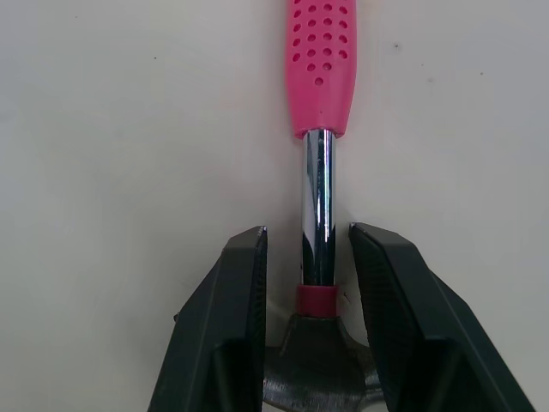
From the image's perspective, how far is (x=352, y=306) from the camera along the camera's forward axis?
96 mm

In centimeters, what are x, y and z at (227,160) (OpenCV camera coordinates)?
(-1.5, -1.5, 10.8)

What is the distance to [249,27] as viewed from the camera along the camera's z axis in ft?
0.376

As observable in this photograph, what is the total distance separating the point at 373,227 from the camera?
0.297 feet

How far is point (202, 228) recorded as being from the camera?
0.344 ft

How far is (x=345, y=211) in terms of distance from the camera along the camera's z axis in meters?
0.102

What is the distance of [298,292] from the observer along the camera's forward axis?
9.1 cm

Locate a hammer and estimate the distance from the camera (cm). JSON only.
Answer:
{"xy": [319, 103], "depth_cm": 9.5}

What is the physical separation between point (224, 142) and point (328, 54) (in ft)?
0.134

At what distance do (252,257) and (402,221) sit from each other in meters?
0.051

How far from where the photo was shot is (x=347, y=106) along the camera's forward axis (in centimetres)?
9.8

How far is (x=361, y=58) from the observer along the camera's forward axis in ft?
0.361

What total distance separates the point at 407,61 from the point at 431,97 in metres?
0.014

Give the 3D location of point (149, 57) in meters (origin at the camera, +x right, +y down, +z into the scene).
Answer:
(-0.044, -0.052, 0.117)

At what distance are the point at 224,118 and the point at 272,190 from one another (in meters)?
0.029
